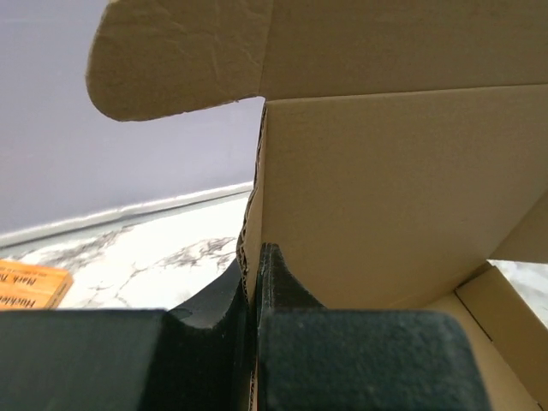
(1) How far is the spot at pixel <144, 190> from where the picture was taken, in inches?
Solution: 18.6 in
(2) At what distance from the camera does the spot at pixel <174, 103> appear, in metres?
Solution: 0.101 m
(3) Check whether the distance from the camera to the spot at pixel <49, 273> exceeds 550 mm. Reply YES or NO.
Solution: NO
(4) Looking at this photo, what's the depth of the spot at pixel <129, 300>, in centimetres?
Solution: 36.6 cm
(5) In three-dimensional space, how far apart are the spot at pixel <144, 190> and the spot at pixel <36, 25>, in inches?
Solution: 8.8 in
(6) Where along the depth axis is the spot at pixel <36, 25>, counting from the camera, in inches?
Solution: 12.0 in
